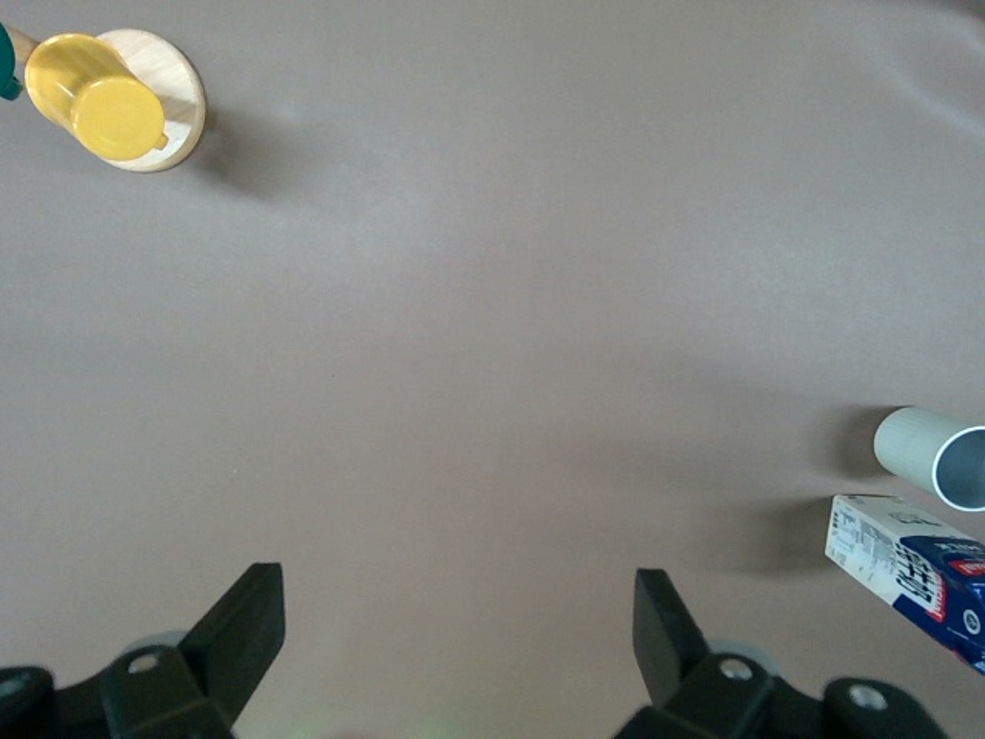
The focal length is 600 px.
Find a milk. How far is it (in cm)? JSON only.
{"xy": [908, 573], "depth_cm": 53.4}
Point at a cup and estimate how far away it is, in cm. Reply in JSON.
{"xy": [933, 454], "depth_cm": 54.6}
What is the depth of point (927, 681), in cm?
68.5
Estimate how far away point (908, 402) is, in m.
0.631
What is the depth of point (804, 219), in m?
0.601
